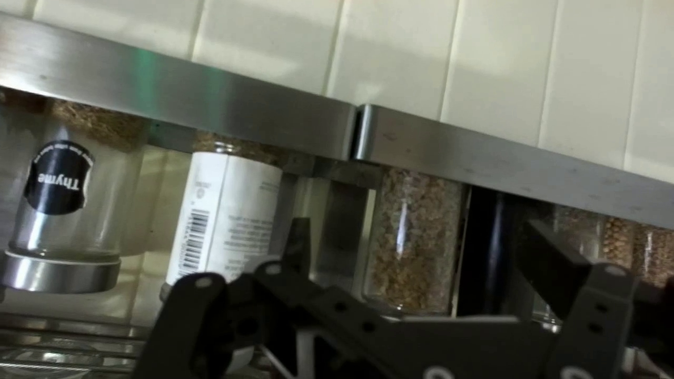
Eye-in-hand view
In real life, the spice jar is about 6 cm long.
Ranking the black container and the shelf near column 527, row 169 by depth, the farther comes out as the black container.
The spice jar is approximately 4 cm in width.
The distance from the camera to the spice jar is 17 cm.
